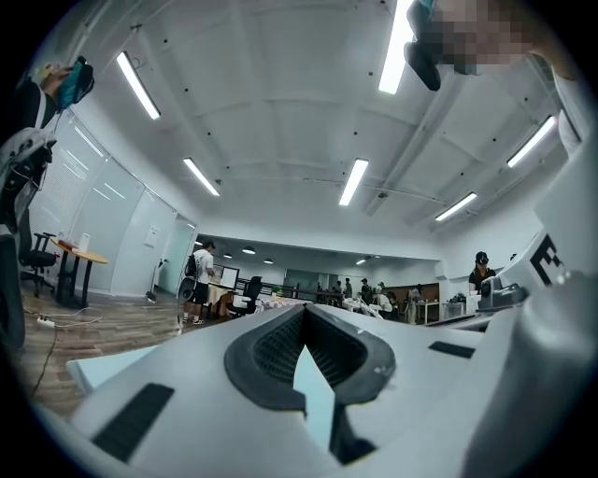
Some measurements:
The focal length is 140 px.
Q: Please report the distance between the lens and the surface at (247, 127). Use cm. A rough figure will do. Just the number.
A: 223
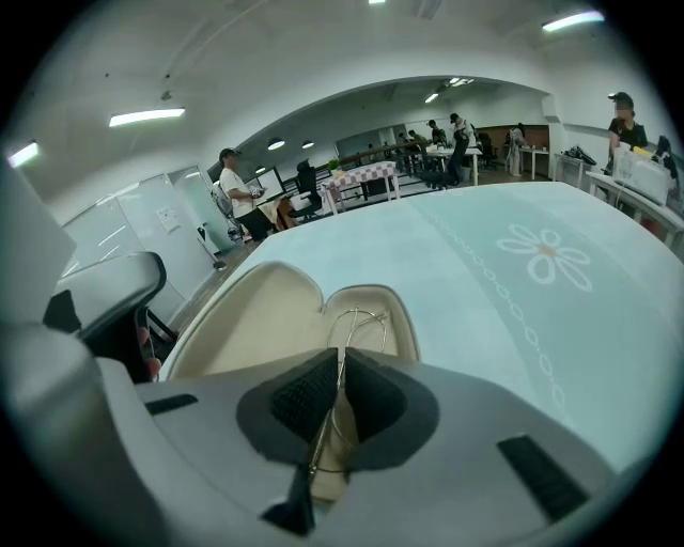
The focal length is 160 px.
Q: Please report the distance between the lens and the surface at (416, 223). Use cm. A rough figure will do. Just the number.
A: 30
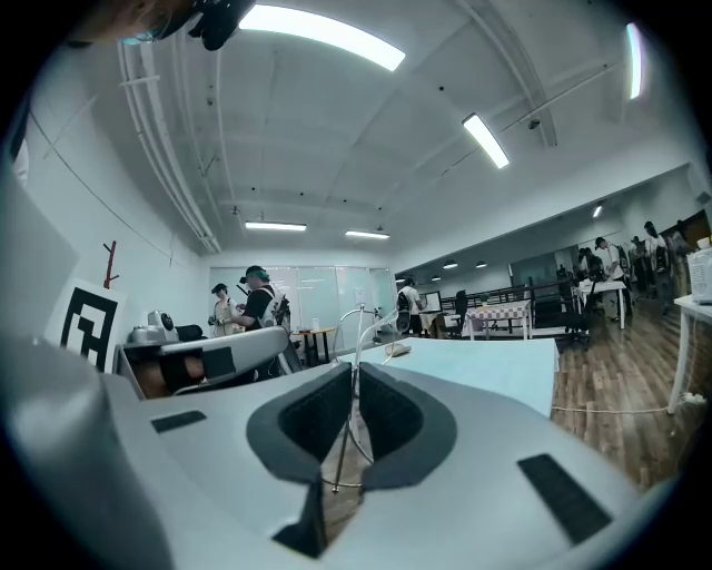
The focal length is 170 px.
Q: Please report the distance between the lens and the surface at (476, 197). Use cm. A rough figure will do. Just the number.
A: 305
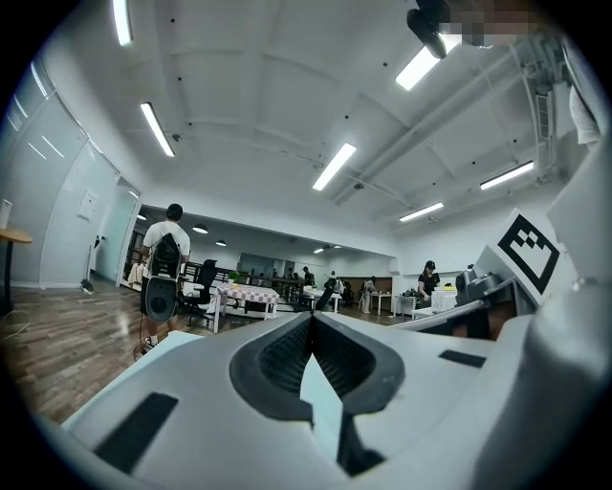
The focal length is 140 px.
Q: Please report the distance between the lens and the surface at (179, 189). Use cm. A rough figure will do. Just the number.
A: 279
